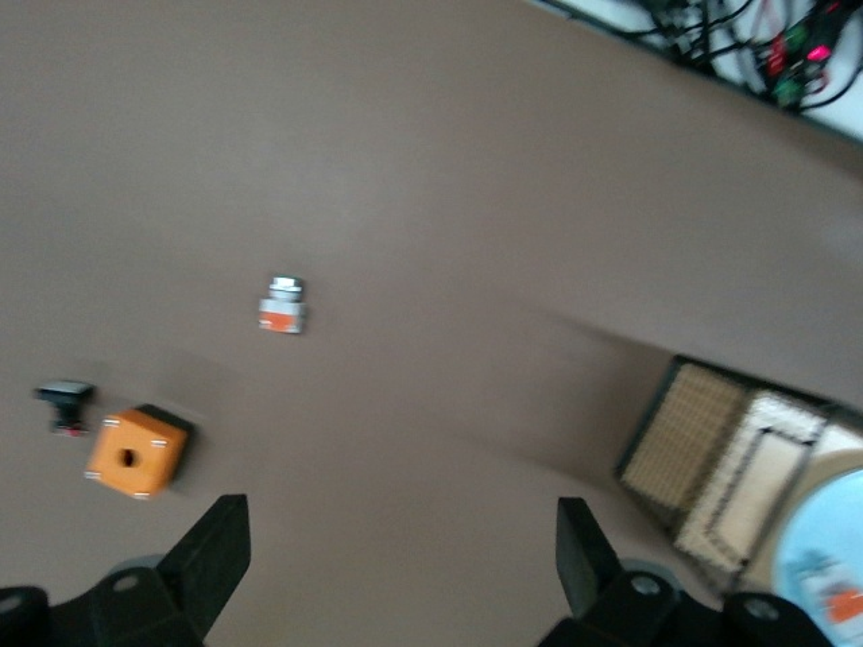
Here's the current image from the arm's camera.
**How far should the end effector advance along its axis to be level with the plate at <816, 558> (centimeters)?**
25.3 cm.

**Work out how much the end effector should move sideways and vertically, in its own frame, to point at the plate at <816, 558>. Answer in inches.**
Right: 12.8 in, down: 5.9 in.

